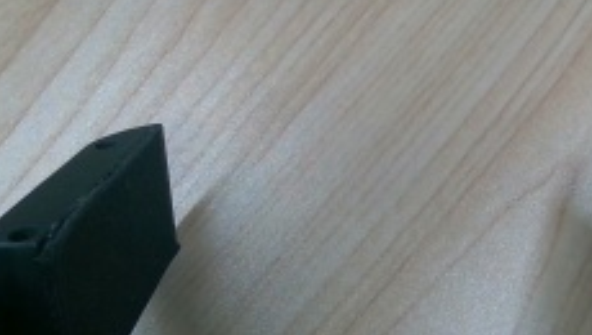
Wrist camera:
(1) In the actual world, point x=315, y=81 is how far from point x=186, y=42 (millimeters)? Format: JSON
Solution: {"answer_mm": 31}
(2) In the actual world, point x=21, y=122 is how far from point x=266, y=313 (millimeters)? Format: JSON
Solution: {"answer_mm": 66}
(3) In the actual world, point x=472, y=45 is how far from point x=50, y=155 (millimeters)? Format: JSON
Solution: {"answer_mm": 93}
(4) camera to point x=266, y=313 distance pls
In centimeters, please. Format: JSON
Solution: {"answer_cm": 10.2}
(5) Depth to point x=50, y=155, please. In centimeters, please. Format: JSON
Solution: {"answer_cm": 11.9}
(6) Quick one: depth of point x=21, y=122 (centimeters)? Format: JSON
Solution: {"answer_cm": 12.3}
